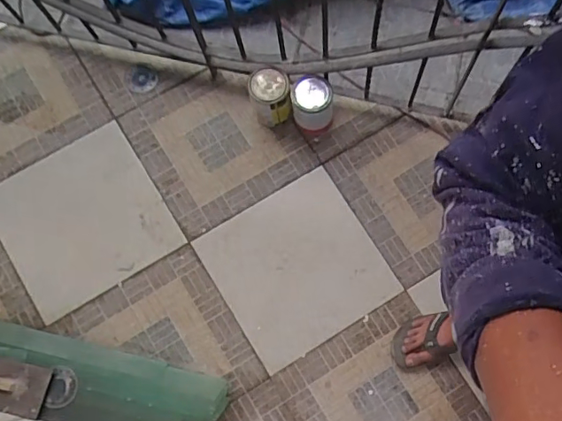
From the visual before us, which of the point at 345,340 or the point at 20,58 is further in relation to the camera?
the point at 20,58

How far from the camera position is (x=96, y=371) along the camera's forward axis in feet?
3.865

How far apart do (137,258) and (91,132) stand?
1.215 feet

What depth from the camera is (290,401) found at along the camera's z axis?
120.3 centimetres

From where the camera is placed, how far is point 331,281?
1.279 m

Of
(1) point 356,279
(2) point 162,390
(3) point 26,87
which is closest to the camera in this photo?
(2) point 162,390

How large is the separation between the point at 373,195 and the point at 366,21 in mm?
469

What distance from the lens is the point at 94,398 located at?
1.163 m

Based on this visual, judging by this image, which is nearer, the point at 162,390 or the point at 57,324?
the point at 162,390

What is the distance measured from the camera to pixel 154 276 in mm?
1320

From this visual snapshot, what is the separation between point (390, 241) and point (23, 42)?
1.119 meters

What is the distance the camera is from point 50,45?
153.3 centimetres

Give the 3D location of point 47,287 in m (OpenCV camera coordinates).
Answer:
(-0.553, 0.187, 1.317)

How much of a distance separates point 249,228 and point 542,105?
107.3 centimetres

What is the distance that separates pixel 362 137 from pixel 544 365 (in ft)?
3.826

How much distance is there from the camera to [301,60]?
1282 mm

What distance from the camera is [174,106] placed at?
1.441 metres

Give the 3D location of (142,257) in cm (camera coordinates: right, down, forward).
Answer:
(-33.9, 12.1, 134.0)

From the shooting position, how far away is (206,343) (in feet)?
4.152

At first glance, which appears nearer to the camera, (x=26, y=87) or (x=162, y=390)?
(x=162, y=390)

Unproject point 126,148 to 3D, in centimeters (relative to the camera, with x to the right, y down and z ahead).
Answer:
(-39.0, -15.5, 141.1)

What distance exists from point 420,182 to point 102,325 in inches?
33.90

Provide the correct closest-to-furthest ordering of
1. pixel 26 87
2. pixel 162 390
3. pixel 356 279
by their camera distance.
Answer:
pixel 162 390 → pixel 356 279 → pixel 26 87
